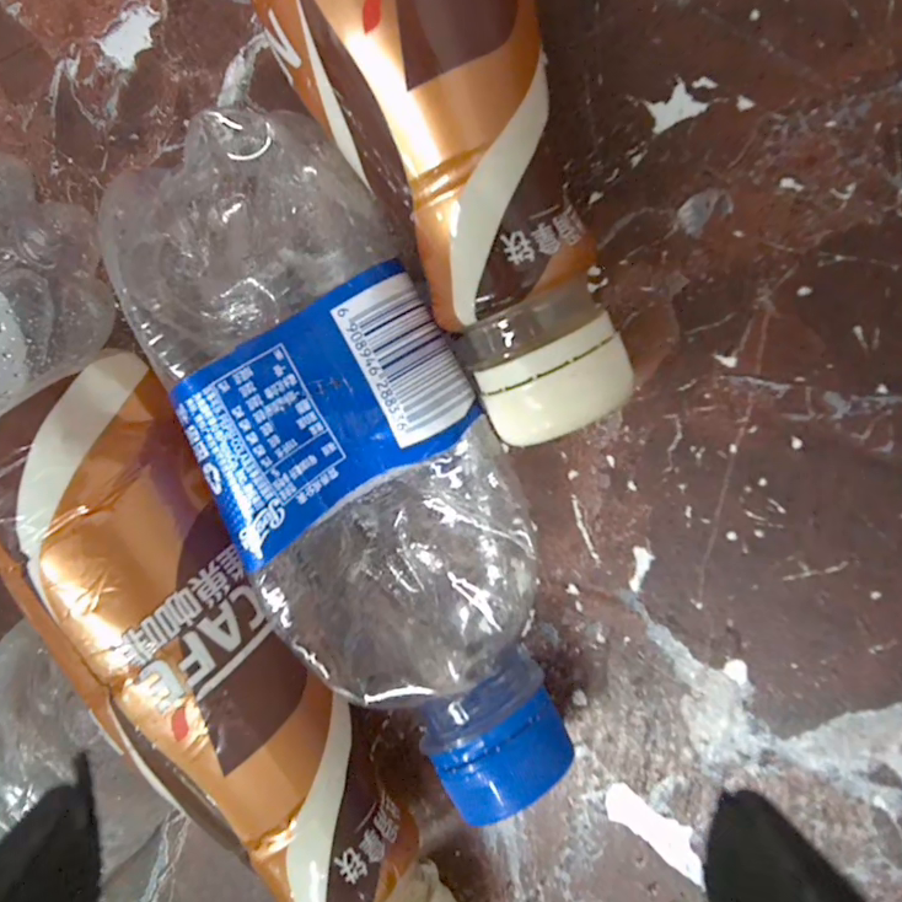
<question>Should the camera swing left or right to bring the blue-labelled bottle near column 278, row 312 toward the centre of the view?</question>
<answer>left</answer>
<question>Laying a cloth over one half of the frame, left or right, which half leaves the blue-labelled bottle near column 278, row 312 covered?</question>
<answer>left</answer>
